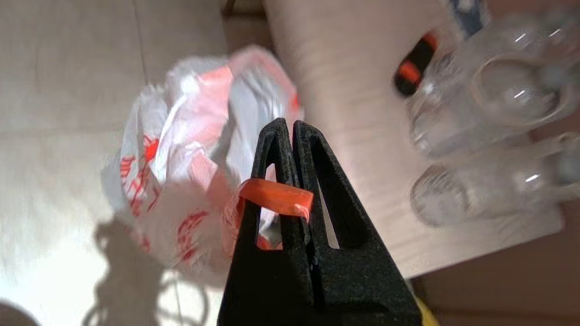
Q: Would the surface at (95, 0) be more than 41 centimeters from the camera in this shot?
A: Yes
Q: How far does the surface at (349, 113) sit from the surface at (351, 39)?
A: 11.5 centimeters
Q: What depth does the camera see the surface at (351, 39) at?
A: 53.4 centimeters
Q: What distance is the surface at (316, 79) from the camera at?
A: 50.6 centimeters
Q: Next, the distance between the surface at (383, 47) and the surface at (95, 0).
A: 63.7 centimeters
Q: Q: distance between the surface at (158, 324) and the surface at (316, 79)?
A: 54.0 centimeters
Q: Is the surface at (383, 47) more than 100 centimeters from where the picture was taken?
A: No
